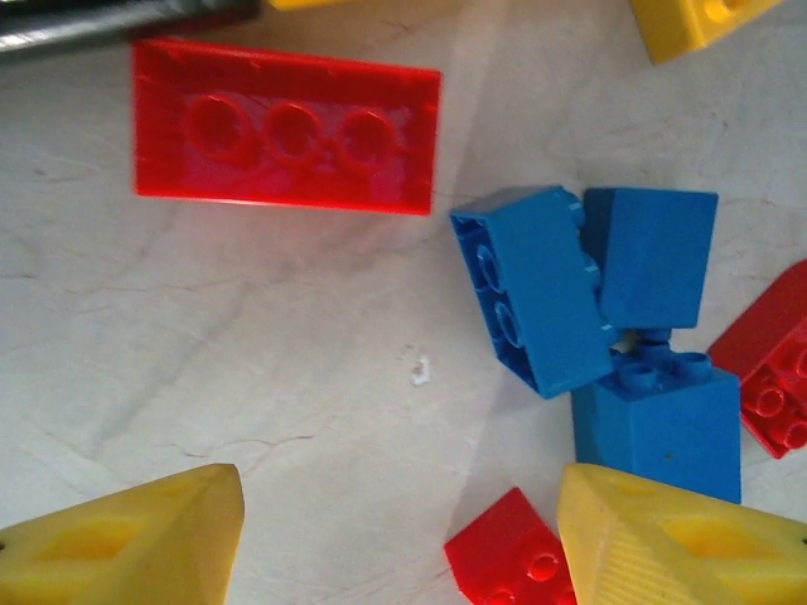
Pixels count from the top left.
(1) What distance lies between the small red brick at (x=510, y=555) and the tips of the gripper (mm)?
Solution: About 68 mm.
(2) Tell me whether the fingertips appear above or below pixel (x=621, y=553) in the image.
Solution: The fingertips appear above pixel (x=621, y=553) in the image.
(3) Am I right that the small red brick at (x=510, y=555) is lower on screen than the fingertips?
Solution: Yep.
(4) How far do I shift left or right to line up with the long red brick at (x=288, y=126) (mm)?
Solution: Close to 24 mm left.
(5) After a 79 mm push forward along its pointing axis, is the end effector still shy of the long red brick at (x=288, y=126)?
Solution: nope
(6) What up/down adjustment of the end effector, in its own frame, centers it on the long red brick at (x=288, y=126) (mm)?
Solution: The long red brick at (x=288, y=126) is 60 mm up.
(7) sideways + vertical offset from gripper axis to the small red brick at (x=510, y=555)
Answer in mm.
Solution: The in-plane displacement from the gripper axis to the small red brick at (x=510, y=555) amounts to 32 mm right and 54 mm down.
